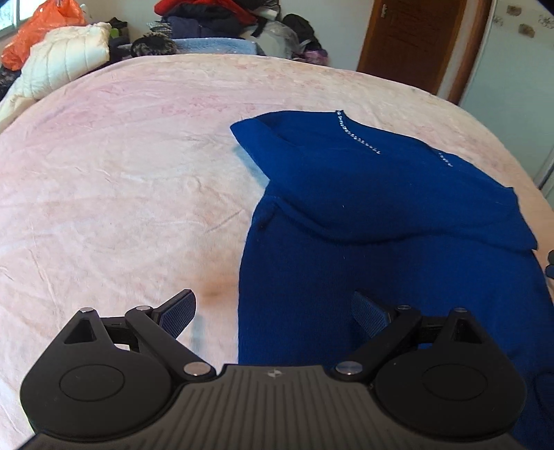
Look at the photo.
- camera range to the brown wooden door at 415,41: 166.1 cm.
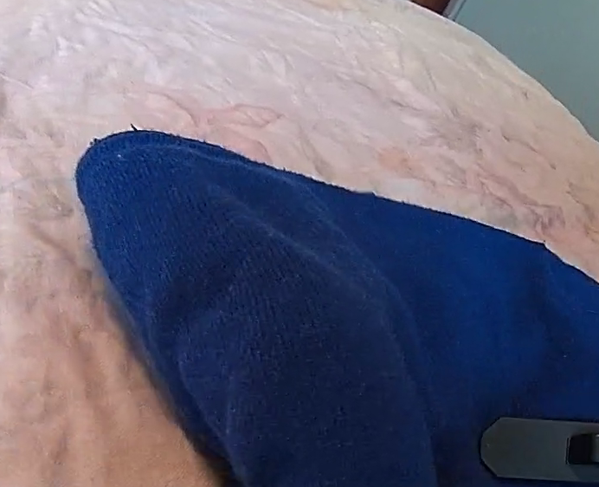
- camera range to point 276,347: 14.0 cm.
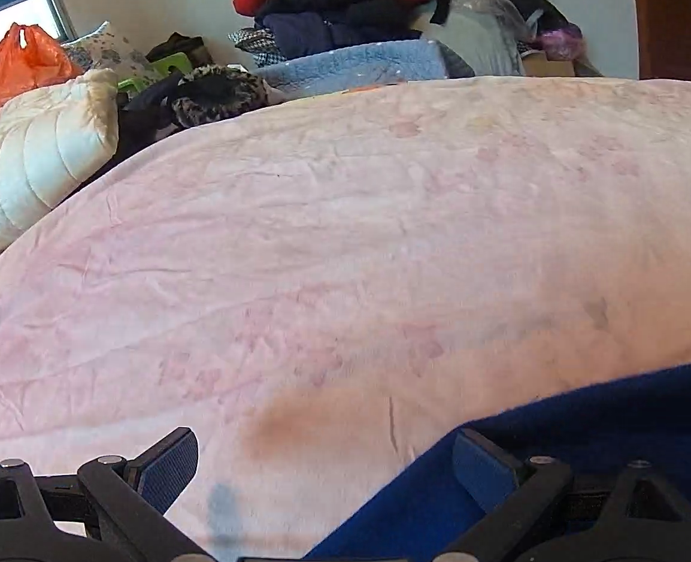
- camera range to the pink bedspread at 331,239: 26.6 cm.
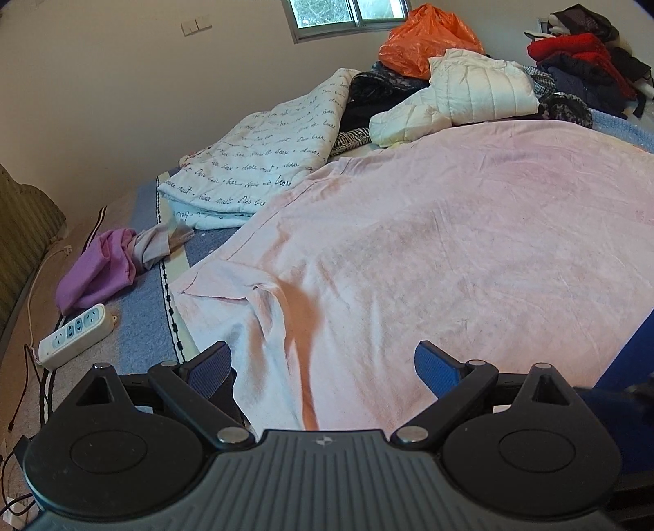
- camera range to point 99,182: 137.8 cm.
